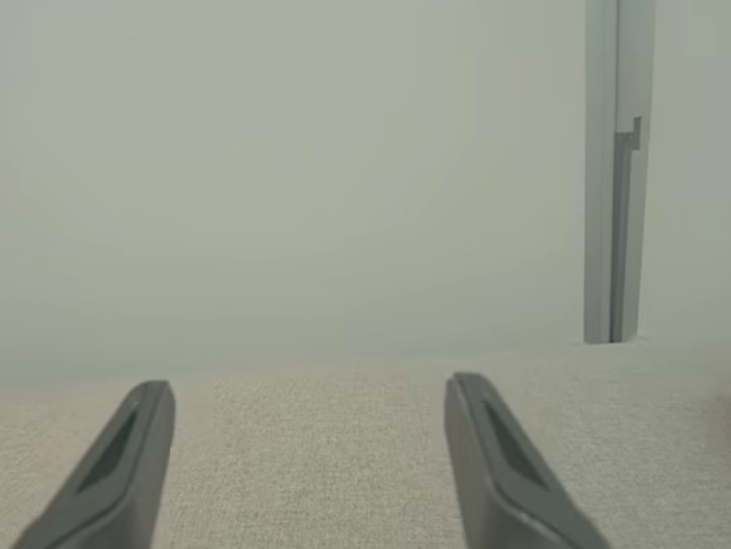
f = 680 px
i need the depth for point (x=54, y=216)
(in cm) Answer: 83.5 cm
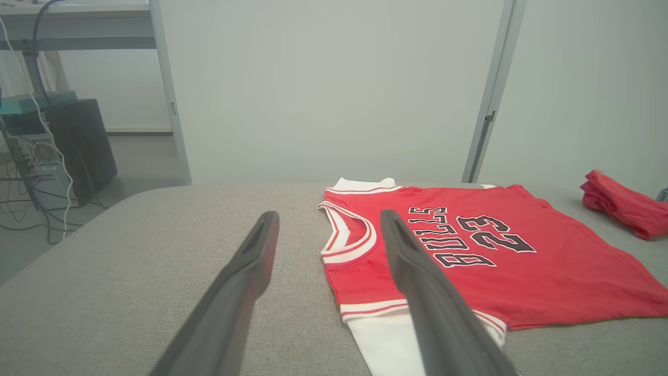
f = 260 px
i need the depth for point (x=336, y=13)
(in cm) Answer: 68.2 cm
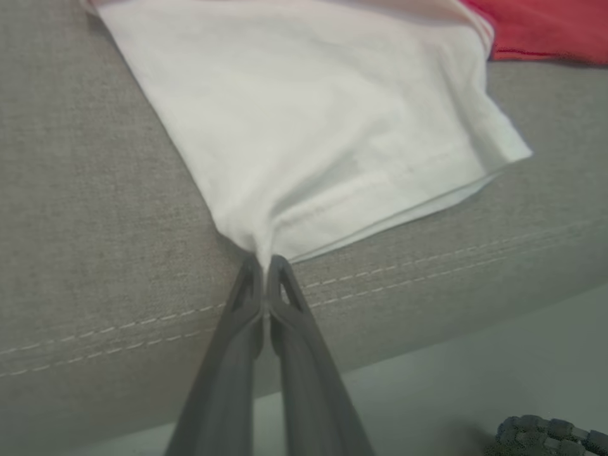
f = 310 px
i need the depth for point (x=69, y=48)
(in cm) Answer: 9.4 cm
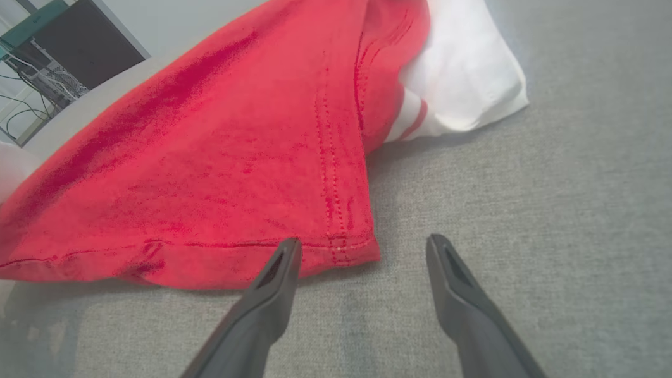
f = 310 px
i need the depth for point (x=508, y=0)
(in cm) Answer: 17.8 cm
